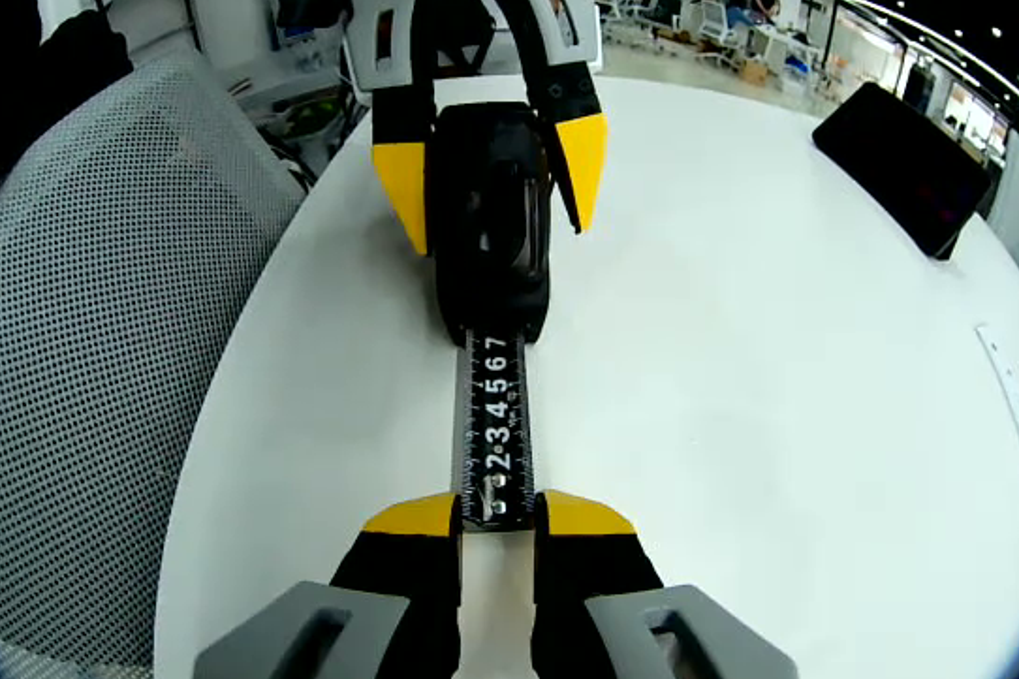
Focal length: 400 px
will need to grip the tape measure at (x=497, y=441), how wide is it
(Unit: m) Roughly 0.02m
